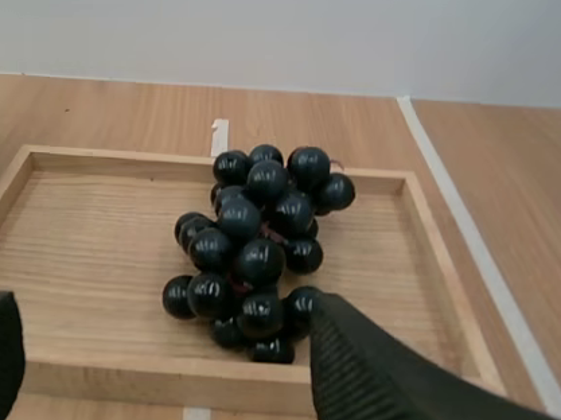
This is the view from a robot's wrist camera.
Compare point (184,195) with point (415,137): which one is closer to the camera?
point (184,195)
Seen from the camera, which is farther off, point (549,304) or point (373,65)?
point (373,65)
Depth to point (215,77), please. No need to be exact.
roughly 18 in
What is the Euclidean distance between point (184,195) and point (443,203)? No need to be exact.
roughly 7 in
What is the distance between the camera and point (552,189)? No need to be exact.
roughly 16 in
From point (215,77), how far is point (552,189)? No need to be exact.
roughly 11 in
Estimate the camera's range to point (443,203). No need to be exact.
roughly 15 in
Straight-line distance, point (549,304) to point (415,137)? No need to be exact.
roughly 7 in
